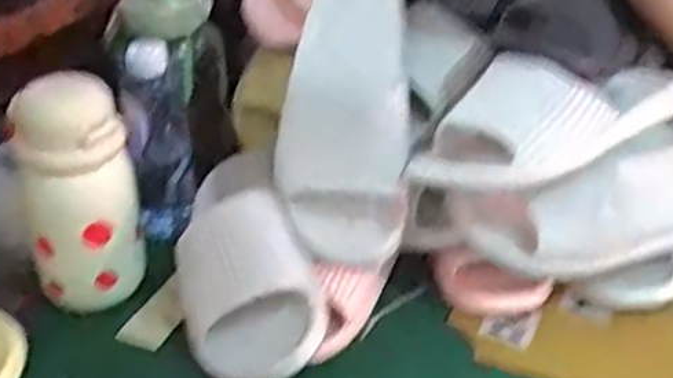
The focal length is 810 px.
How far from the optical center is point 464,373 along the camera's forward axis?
62.9 cm

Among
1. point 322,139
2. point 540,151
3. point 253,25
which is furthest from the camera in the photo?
point 253,25

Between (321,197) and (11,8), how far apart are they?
30.2 cm

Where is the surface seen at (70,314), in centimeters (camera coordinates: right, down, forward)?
(-22.1, 10.4, 68.4)

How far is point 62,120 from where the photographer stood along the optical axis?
589 millimetres

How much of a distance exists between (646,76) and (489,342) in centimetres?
27.2

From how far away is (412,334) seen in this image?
65.5cm

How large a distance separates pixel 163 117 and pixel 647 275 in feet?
1.511

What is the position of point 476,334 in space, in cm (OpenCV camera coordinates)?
(11.6, 12.1, 66.7)

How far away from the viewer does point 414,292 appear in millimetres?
686

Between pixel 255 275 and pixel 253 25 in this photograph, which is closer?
pixel 255 275

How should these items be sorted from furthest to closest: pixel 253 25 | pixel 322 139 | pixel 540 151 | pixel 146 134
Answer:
pixel 253 25 > pixel 146 134 > pixel 322 139 > pixel 540 151

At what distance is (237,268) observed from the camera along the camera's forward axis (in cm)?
65.2

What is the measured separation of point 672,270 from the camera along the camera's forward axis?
0.711 metres

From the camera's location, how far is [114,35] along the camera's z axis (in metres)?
0.796

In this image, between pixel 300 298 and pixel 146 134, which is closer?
pixel 300 298

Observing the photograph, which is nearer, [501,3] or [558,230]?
[558,230]

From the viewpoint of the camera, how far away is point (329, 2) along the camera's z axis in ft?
2.389

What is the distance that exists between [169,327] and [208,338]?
7.3cm

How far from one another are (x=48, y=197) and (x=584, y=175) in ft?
1.353

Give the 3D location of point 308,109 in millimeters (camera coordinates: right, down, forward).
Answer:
(-23, -67, 685)

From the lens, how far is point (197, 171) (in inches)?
31.54

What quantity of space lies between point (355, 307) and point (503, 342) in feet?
0.415
